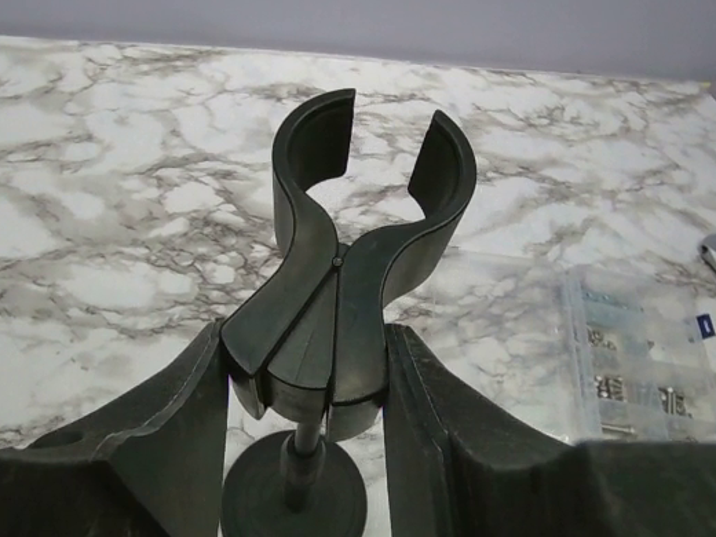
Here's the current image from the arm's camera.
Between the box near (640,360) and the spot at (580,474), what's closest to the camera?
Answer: The spot at (580,474).
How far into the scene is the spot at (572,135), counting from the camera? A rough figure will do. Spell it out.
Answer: Thirty inches.
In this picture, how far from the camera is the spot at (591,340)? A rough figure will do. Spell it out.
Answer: Twenty-two inches.
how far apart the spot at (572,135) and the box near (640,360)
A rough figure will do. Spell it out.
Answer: Thirteen inches.
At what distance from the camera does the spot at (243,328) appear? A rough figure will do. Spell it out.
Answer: Five inches.
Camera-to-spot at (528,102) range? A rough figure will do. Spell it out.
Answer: Thirty-one inches.
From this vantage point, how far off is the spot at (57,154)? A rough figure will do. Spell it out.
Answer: Twenty-one inches.
